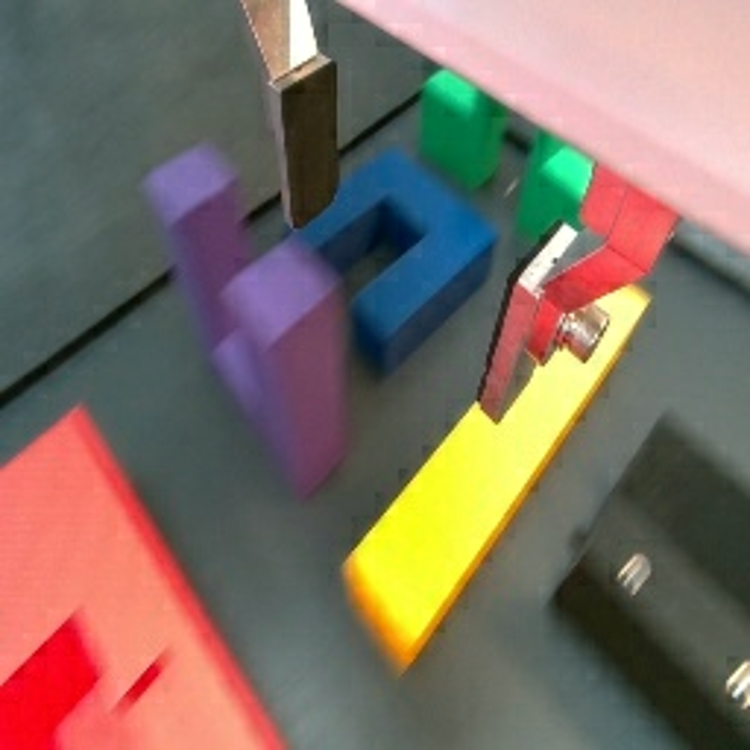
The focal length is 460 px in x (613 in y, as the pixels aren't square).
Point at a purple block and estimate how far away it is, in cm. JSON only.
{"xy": [194, 197], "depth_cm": 19.8}
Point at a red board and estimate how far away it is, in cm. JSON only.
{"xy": [106, 645], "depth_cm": 15.8}
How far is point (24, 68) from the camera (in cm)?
26.2
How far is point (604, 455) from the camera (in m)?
0.256
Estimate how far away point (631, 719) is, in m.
0.197
